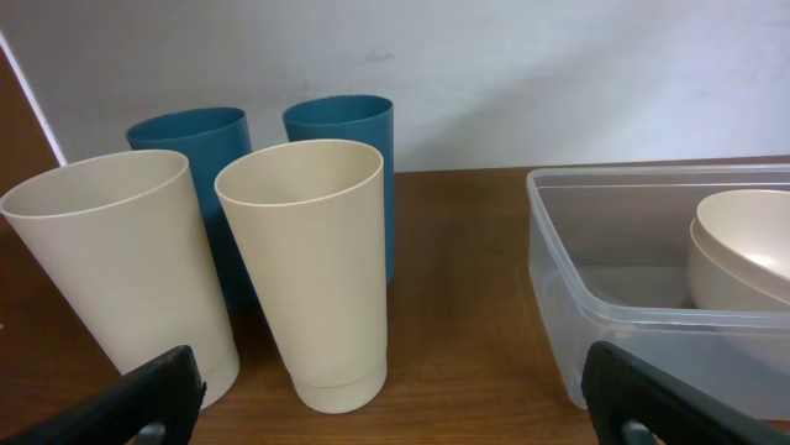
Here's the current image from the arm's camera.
If the container @ <612, 214> were slid sideways to the nearer side edge of the photo, which edge would it reach, left or right?
A: right
B: left
A
Measuring x from the photo's centre, increasing to the right, is the bowl @ <742, 228>'s horizontal error negative or positive?
A: negative
B: positive
B
